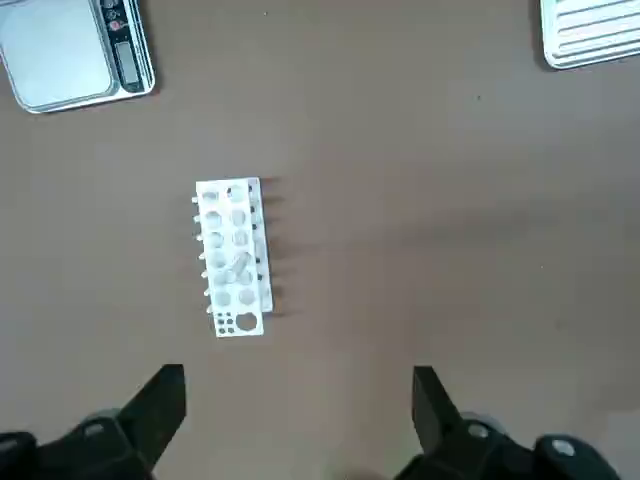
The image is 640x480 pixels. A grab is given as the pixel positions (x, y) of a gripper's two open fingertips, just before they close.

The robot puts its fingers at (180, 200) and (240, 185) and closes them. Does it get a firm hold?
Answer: No

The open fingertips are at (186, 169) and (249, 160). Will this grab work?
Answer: No

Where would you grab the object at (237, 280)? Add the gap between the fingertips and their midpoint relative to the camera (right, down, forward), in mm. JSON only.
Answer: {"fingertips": [[202, 267], [262, 256]], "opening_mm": 90, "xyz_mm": [-129, 24, 562]}

